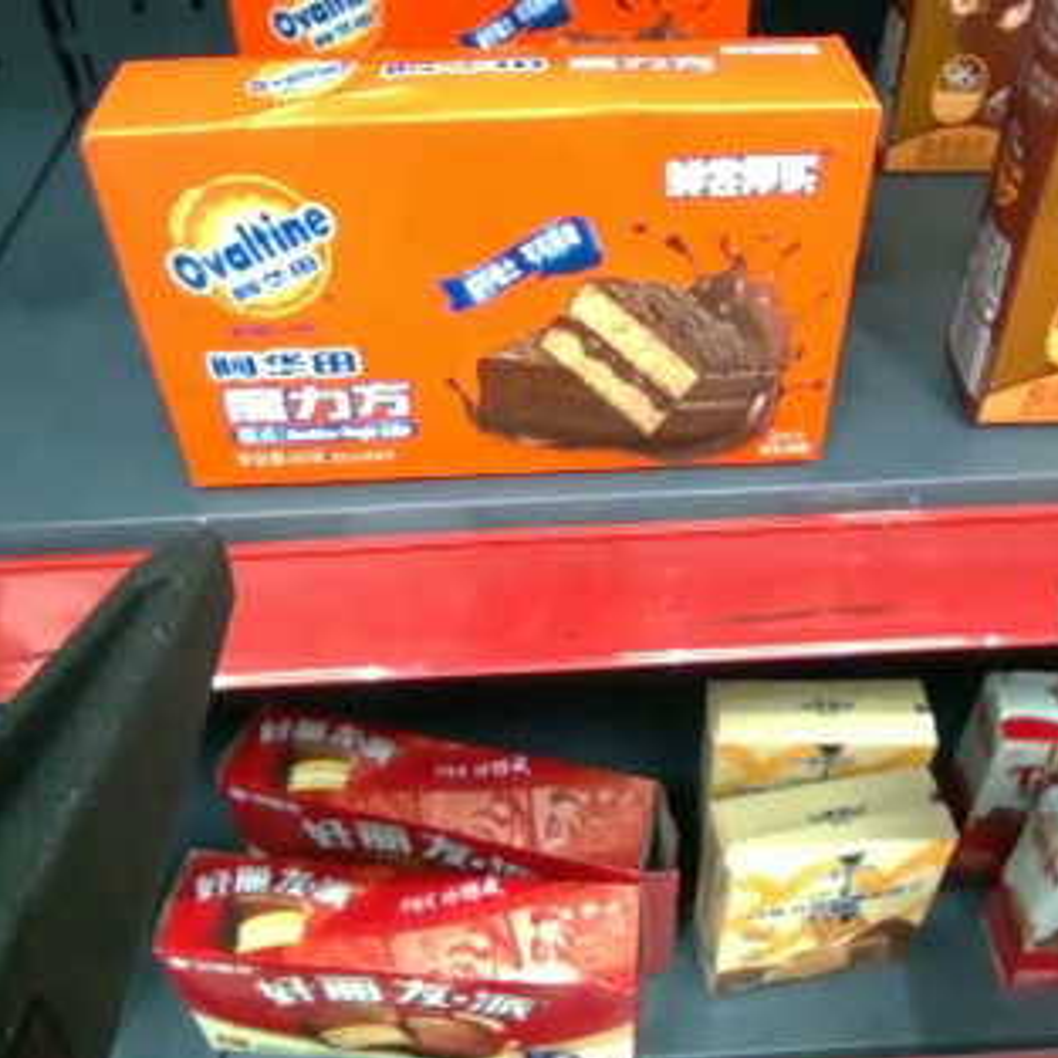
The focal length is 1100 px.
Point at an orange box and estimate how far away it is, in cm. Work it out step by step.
Location: (485, 251)
Endpoints: (121, 275), (861, 242)
Apparent size = √((861 − 121)² + (275 − 242)²) = 741 px
Physical size ≈ 17.0 cm
Distance from the camera = focal length × physical size / apparent size = 1100 × 17.0 / 741 = 25.2 cm
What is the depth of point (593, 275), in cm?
25.7
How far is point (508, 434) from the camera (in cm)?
28.8
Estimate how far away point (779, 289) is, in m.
0.26
